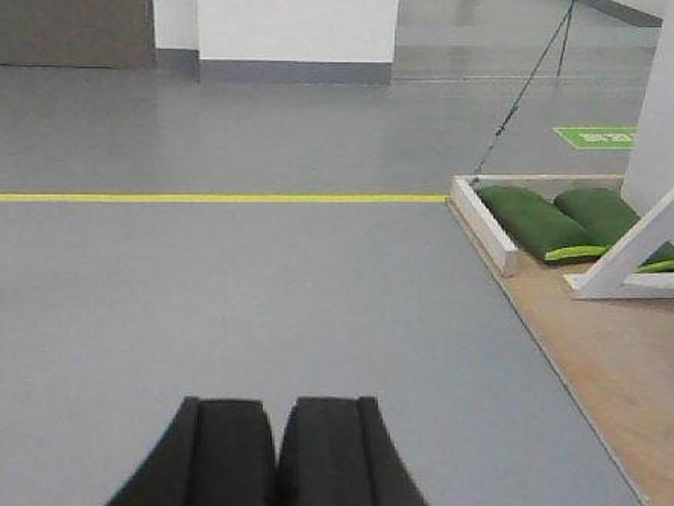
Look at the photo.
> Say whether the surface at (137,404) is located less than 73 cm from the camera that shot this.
Nope
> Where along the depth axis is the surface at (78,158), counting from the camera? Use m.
Roughly 2.650 m
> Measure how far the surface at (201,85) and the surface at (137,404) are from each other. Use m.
Roughly 2.366 m
